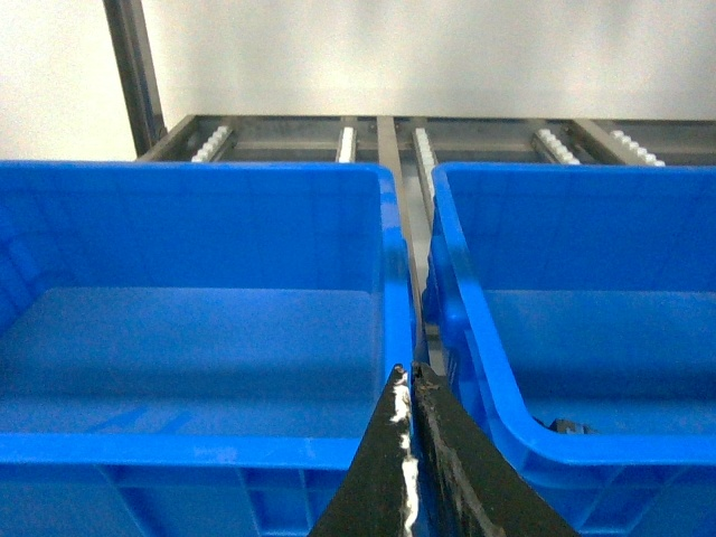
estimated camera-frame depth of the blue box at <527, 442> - 19.9 cm
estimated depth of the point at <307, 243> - 48.9 cm
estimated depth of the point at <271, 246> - 49.3 cm
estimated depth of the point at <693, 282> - 53.9 cm
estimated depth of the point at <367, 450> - 7.3 cm
